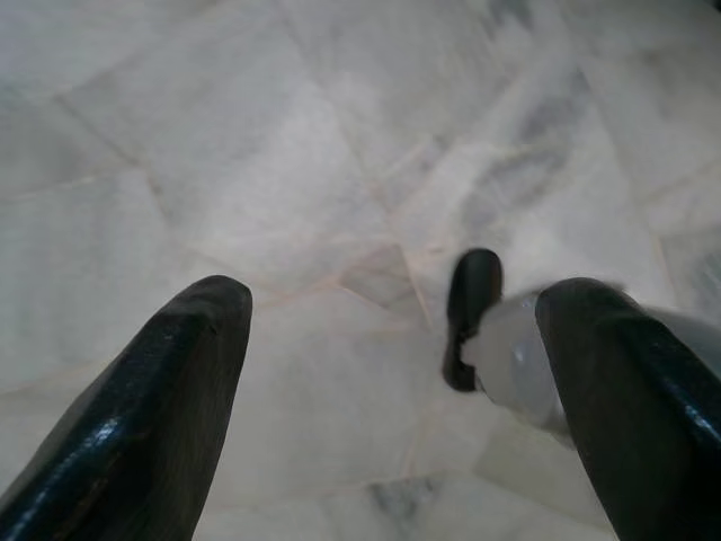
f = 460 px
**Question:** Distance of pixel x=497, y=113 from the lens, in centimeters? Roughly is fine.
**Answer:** approximately 62 cm

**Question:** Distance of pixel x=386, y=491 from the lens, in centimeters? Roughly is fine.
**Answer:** approximately 62 cm

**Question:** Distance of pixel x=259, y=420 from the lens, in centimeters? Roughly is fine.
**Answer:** approximately 63 cm

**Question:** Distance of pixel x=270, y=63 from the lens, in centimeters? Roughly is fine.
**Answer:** approximately 63 cm

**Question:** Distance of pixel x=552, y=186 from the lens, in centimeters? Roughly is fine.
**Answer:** approximately 62 cm

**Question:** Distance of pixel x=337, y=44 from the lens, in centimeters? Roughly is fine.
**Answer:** approximately 63 cm

